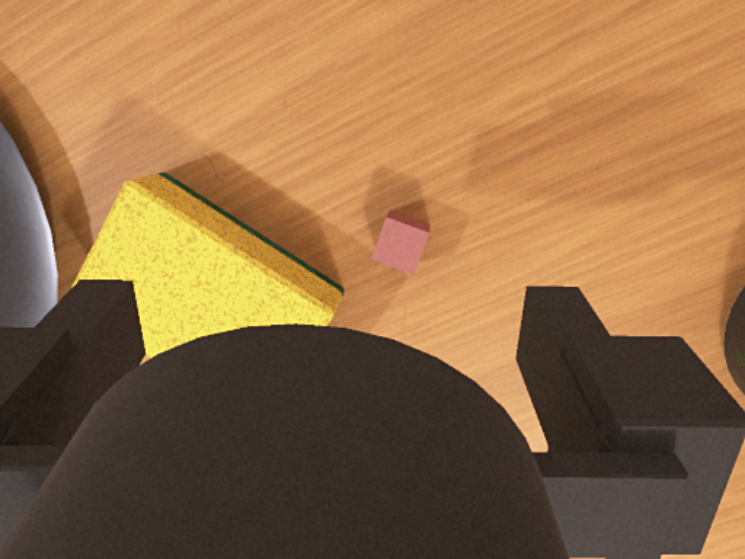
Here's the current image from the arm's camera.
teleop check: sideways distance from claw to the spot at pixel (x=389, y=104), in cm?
Right by 1.9 cm
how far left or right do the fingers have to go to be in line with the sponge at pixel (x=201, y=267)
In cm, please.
Left by 5.8 cm
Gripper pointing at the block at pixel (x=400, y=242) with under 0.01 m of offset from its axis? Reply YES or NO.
NO
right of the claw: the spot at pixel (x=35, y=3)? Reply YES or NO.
NO
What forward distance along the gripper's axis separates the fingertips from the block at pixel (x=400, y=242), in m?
Approximately 0.086 m
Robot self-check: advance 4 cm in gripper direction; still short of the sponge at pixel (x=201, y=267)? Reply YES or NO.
YES
